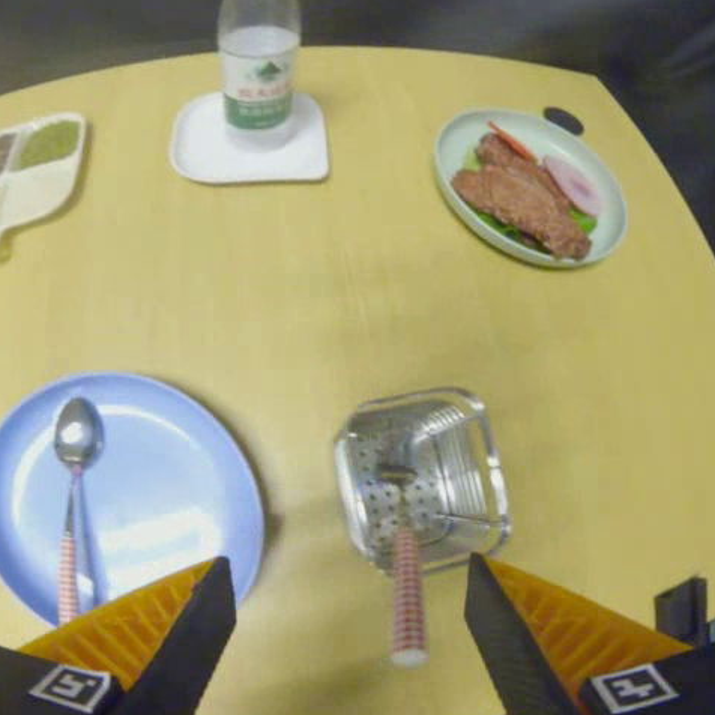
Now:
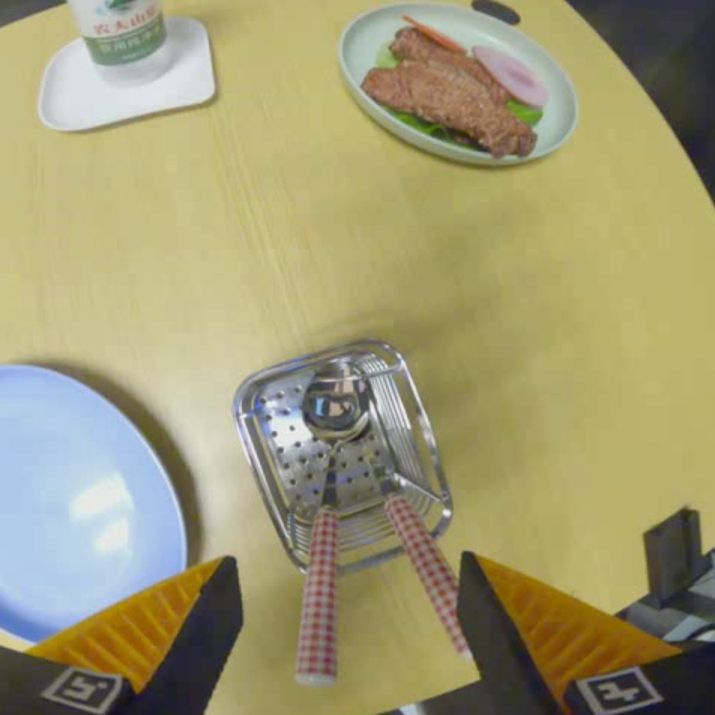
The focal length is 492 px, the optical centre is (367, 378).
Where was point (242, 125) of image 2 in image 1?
[349, 207]
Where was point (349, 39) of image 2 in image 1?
[442, 139]
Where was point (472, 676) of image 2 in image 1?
[481, 712]
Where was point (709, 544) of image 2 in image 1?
[714, 612]
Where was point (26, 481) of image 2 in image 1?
[106, 486]
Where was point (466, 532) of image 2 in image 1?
hidden
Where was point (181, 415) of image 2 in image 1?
[271, 450]
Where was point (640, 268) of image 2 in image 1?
[669, 363]
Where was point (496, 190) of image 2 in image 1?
[554, 288]
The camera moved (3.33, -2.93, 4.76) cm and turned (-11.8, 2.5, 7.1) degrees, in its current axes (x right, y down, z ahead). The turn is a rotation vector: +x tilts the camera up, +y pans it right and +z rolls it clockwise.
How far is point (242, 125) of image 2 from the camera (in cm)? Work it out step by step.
In image 1: (349, 207)
Lens distortion: too large to triangulate
Estimated depth ~ 30.6 cm
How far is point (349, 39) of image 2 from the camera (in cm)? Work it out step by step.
In image 1: (442, 139)
Lens distortion: too large to triangulate
Estimated depth ~ 30.1 cm
